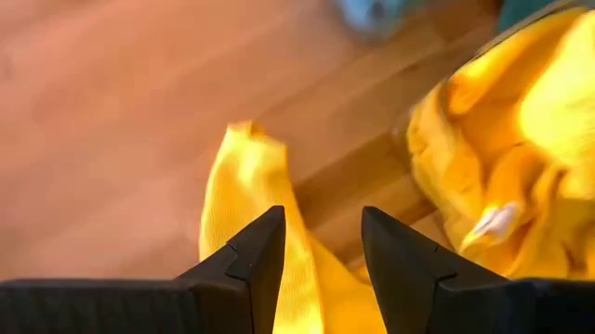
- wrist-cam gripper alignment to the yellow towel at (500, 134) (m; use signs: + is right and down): [+0.112, -0.013]
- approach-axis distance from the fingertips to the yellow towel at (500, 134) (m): 0.083
